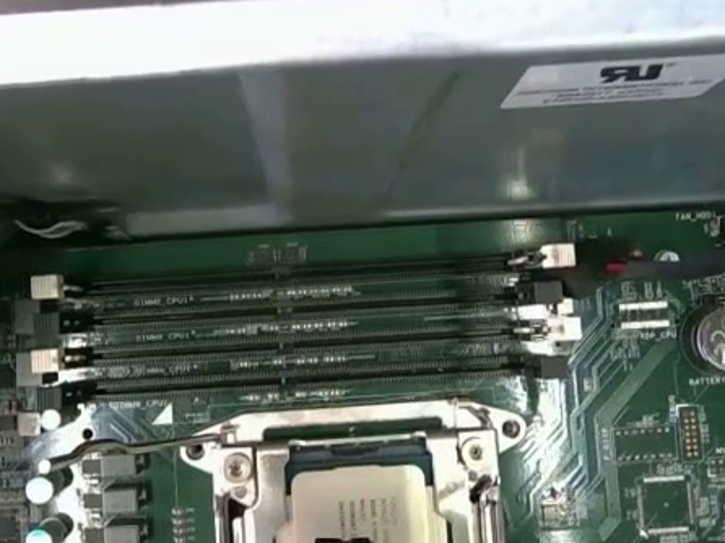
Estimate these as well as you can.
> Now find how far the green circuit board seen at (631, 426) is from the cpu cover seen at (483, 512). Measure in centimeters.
5.3 centimeters or so.
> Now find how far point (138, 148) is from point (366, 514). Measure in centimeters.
12.1 centimeters or so.
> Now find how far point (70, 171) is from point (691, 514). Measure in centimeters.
19.7 centimeters or so.
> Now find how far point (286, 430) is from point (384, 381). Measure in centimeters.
3.2 centimeters or so.
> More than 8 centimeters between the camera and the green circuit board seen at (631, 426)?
Yes
